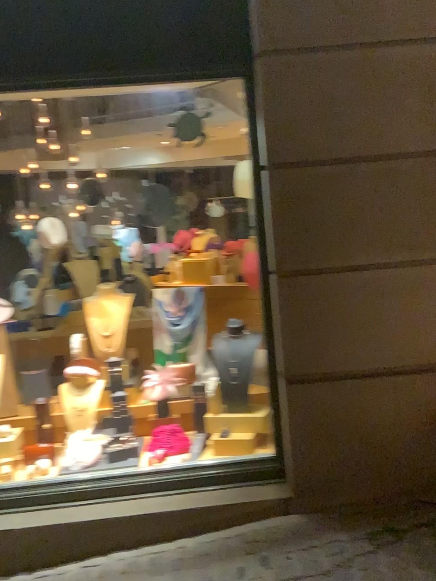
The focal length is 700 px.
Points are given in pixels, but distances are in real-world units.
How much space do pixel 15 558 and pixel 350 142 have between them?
2.35 meters

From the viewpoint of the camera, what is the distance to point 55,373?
4.10 meters

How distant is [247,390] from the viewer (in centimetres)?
376

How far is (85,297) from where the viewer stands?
413 cm

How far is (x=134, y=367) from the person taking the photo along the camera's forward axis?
4.08 m

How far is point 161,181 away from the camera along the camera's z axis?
324 cm

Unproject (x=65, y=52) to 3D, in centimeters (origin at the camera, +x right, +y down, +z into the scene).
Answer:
(-67, -104, 308)

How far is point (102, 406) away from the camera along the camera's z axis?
3790mm

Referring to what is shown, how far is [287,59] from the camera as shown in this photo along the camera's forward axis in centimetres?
295

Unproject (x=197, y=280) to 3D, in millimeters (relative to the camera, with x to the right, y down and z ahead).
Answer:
(-104, -50, 3688)

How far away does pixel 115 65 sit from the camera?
309 cm

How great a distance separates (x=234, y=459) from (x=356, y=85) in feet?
5.91

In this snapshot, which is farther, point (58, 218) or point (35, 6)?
point (58, 218)

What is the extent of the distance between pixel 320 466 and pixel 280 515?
11.3 inches

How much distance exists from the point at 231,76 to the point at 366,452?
1.80m

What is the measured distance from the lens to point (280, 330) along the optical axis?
313cm

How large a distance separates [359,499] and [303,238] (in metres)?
1.20

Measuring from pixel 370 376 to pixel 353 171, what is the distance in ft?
2.99

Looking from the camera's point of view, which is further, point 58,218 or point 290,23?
point 58,218

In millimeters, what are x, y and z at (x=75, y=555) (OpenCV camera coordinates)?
(-628, 1171, 3206)

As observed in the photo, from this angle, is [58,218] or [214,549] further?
[58,218]
